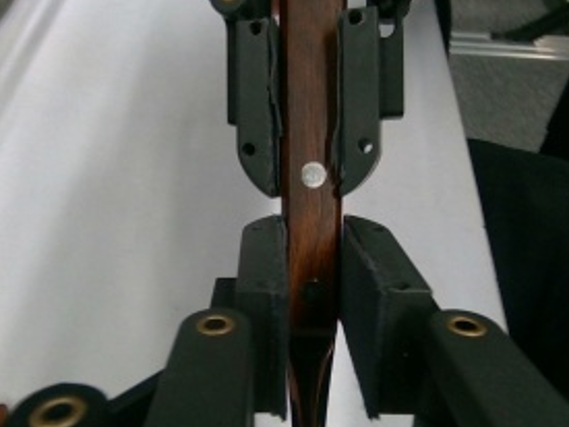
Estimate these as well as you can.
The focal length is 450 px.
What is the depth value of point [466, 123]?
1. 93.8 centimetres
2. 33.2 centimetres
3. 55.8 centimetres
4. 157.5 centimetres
1.
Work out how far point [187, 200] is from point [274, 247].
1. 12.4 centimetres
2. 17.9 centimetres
1.
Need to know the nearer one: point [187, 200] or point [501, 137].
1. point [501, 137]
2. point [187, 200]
2.
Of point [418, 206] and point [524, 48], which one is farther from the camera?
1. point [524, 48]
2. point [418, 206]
1.
